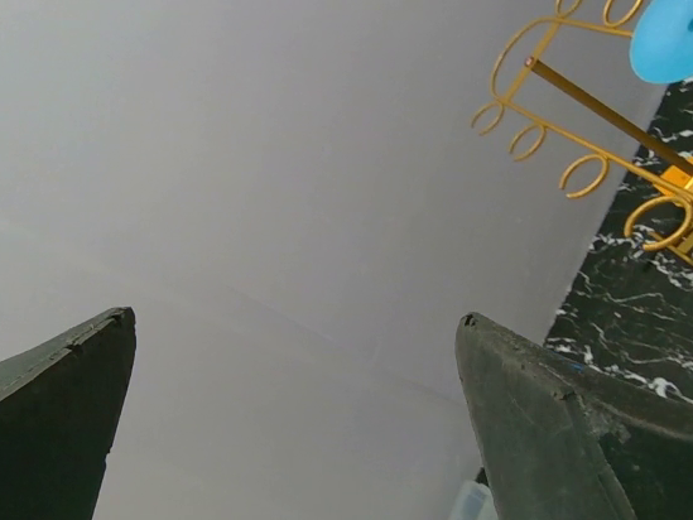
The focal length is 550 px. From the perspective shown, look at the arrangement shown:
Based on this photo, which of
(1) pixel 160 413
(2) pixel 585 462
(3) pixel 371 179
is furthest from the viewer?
(3) pixel 371 179

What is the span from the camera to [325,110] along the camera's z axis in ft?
2.085

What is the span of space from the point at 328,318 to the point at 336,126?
23.0 cm

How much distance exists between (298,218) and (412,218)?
0.147m

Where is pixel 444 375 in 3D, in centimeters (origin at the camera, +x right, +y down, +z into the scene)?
(12.9, 15.3, 73.7)

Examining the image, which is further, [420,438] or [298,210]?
[420,438]

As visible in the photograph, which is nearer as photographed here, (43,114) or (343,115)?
(43,114)

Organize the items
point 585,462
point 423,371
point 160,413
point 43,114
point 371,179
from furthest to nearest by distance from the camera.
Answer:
point 423,371
point 371,179
point 160,413
point 43,114
point 585,462

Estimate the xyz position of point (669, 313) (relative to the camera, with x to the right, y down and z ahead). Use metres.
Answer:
(0.367, 0.061, 0.649)

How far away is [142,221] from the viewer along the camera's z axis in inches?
22.85

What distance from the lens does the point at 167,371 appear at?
60.9 centimetres

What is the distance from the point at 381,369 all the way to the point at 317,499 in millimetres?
186

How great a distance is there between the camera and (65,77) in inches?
21.15

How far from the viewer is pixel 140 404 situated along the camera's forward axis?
604 millimetres

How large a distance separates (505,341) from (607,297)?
0.677 m

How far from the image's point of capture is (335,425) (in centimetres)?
69.0

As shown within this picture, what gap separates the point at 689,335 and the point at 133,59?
0.667m

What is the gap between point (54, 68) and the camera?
0.533m

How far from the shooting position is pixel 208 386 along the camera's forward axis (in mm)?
628

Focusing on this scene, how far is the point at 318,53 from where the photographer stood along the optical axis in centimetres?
62.4

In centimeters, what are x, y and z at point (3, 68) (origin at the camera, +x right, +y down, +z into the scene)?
(-34.6, -19.3, 51.7)

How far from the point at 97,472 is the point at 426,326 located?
2.032 ft

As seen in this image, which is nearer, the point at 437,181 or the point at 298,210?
the point at 298,210
